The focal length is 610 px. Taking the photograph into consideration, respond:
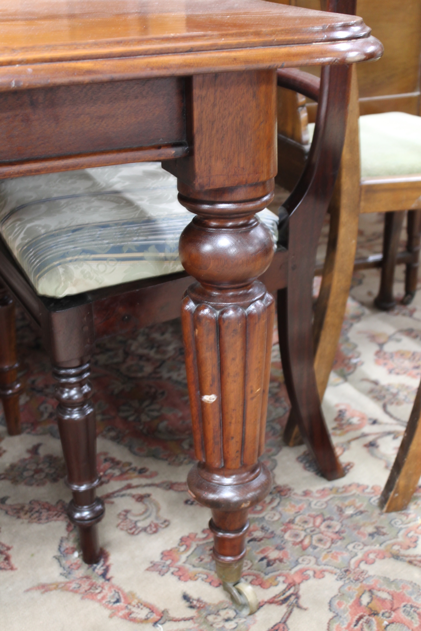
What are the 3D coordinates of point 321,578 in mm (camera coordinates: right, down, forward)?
(182, 433, 1003)

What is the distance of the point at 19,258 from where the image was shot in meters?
0.90

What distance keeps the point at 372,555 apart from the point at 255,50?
33.4 inches

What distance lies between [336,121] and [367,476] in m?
0.71

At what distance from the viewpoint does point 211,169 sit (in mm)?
638

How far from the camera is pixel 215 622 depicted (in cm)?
93

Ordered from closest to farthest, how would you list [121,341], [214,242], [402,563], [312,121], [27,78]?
[27,78], [214,242], [402,563], [312,121], [121,341]

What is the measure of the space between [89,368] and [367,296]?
4.60 ft

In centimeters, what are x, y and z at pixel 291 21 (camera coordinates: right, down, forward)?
(8, -30, 63)

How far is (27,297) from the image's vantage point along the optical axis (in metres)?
0.94

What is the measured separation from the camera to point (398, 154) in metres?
1.26

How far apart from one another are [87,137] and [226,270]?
21cm

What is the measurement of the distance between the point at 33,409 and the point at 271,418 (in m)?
0.59

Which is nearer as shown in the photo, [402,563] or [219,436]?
[219,436]

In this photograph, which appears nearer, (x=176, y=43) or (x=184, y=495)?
(x=176, y=43)

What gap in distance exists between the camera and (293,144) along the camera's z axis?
4.13ft

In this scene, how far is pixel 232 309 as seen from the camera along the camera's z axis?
2.38ft

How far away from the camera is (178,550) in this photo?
1.07 m

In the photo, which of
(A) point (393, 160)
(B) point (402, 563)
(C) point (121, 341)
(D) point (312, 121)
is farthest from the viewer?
(C) point (121, 341)

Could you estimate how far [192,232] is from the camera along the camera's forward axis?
28.0 inches

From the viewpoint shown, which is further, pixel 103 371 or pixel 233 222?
pixel 103 371

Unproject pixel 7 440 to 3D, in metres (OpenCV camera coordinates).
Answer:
(-0.47, 0.29, 1.40)

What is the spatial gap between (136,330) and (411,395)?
2.82ft
